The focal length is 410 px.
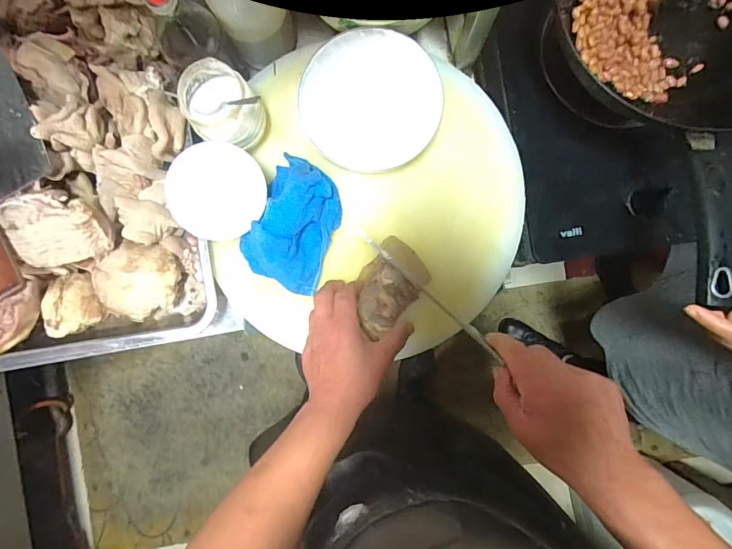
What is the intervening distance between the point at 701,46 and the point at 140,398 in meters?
1.576

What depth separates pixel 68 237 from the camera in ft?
1.576

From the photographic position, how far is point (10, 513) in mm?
1052

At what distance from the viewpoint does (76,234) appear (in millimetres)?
478

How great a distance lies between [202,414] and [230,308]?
3.113 feet

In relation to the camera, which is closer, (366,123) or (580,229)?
(366,123)

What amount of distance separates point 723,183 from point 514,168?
0.209m

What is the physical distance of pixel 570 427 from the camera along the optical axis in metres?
0.330

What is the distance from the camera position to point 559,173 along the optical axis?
602 mm

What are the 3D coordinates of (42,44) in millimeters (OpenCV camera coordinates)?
(-369, -262, 468)

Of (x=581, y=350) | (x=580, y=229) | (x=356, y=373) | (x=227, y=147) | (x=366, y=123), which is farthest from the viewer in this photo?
(x=581, y=350)

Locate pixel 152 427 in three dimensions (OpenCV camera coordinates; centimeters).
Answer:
(-69.4, 49.8, 133.5)

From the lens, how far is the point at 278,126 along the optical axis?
0.539 metres

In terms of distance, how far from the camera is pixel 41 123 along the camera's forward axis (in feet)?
1.534

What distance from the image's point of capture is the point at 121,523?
1.308 metres

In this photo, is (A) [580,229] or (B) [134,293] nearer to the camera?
(B) [134,293]

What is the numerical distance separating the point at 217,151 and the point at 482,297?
1.196 feet

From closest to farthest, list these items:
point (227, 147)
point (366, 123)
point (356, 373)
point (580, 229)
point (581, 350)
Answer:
point (356, 373) → point (227, 147) → point (366, 123) → point (580, 229) → point (581, 350)

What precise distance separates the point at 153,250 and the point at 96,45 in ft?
0.860

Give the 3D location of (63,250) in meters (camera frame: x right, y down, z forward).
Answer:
(-0.359, -0.029, 0.487)

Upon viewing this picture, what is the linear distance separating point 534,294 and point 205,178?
43.72 inches

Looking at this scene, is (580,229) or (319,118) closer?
(319,118)

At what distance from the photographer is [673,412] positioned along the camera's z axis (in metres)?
0.649
